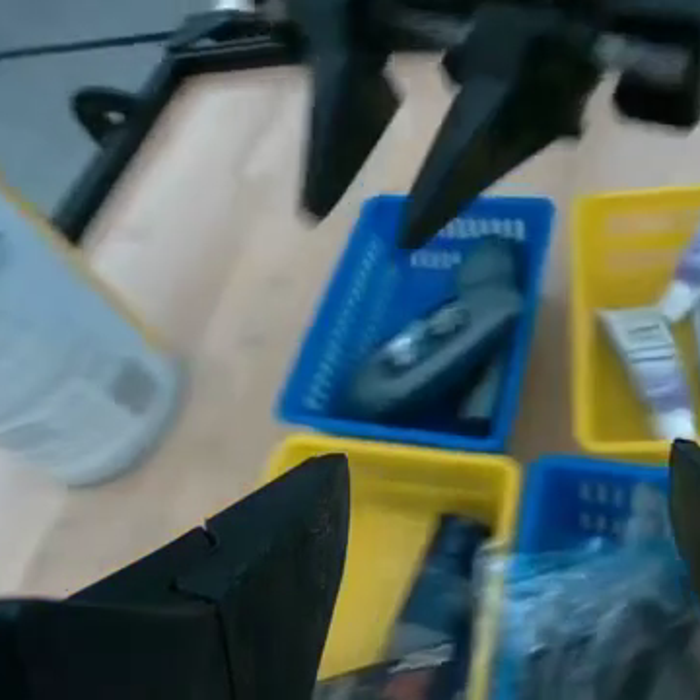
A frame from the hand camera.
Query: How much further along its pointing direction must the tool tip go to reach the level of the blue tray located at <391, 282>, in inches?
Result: 11.0
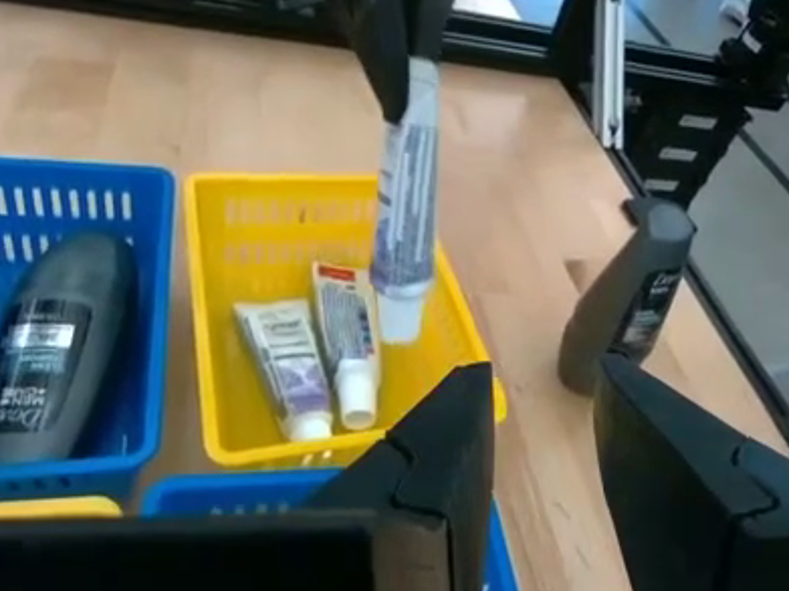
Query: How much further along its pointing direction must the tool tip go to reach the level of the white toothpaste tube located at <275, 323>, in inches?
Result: 7.4
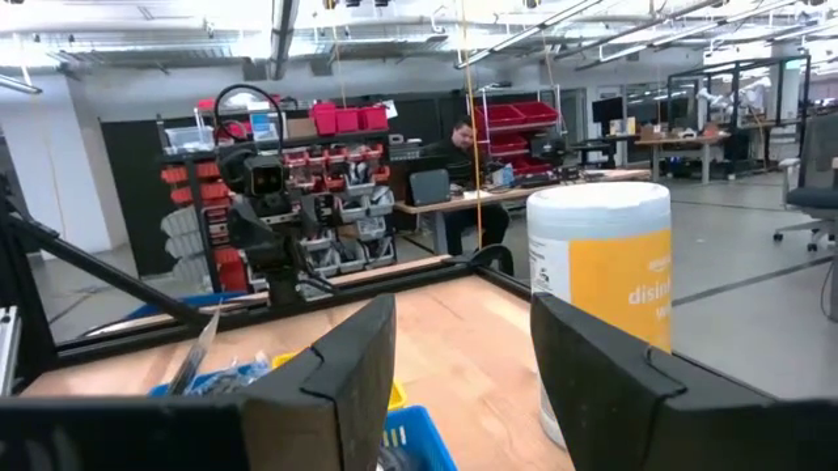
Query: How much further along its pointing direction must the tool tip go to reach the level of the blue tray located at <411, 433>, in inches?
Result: 6.4
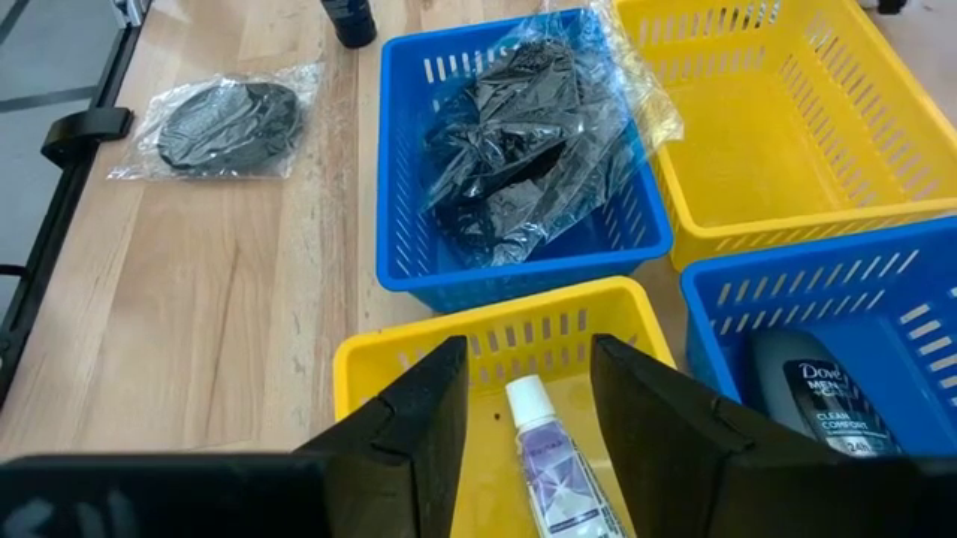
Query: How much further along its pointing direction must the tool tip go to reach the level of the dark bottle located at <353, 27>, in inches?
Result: 10.9
